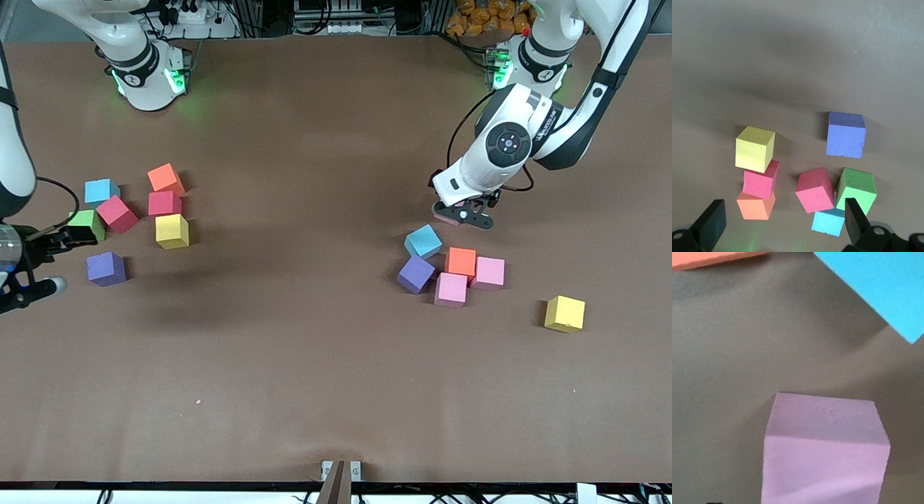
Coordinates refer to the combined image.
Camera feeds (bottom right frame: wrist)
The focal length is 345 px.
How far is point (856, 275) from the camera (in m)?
0.144
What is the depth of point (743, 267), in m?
0.194
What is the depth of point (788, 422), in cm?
18.3
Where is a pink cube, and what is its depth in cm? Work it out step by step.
Position in the image: (823, 466)
Opposite edges: (762, 461), (885, 468)
Apparent size = √((885 - 762)² + (468 - 461)²) = 123 px
Real size ≈ 6.3 cm
Depth = focal length × real size / apparent size = 345 × 6.3 / 123 = 17.7 cm
